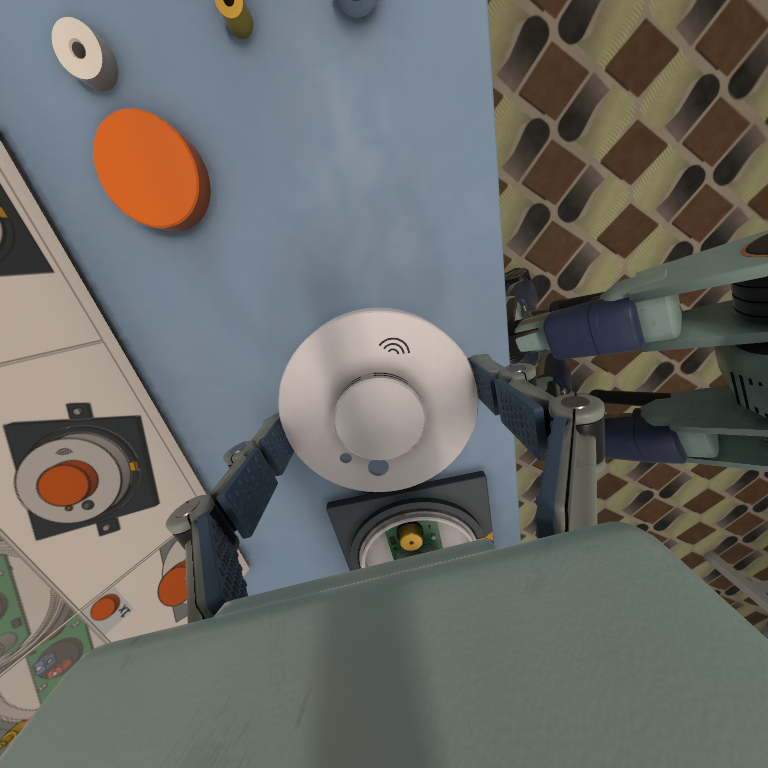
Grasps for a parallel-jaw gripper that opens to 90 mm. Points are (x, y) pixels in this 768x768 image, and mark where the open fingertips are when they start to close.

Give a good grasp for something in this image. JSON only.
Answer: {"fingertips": [[79, 103], [105, 13]]}

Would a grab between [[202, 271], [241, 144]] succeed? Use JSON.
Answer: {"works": false, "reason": "slips"}

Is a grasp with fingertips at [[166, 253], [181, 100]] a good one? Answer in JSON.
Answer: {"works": true}

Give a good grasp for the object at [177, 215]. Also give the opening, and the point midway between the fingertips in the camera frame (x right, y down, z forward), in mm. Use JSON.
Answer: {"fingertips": [[149, 242], [171, 102]], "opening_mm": 80, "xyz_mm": [-139, -128, 171]}

